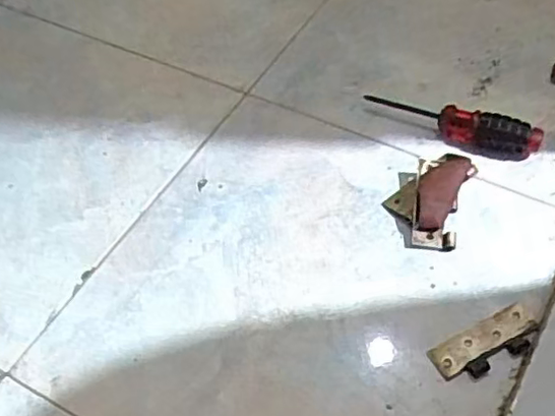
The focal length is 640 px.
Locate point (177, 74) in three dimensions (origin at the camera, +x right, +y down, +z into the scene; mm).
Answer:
(-120, -158, 794)

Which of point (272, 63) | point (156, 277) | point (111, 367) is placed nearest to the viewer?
point (111, 367)

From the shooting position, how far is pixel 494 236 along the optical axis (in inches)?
24.27

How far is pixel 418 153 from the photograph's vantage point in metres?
0.689

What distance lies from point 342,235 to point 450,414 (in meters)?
0.201

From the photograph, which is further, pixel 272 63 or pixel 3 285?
pixel 272 63

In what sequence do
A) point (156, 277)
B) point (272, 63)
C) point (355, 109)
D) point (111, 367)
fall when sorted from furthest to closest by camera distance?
point (272, 63)
point (355, 109)
point (156, 277)
point (111, 367)

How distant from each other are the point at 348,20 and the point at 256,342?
0.471 meters

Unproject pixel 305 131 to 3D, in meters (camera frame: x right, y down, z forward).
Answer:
(0.031, -0.083, 0.719)

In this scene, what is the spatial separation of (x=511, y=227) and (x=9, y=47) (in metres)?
0.666

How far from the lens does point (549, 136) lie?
2.235 ft

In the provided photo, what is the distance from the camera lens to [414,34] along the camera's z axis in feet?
2.684

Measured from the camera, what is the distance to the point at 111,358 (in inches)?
22.11

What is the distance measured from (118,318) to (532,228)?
1.330ft

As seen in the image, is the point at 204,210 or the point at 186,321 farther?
the point at 204,210

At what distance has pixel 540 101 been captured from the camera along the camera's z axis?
2.365 ft

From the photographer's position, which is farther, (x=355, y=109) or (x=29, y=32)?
(x=29, y=32)

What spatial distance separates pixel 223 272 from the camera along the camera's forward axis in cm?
60.6

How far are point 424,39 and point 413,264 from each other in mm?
343

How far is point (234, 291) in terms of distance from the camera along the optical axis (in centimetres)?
59.4

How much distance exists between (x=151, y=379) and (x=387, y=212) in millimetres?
277

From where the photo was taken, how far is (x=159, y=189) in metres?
0.686

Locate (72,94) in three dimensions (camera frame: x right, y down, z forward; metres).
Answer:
(-0.245, -0.134, 0.794)
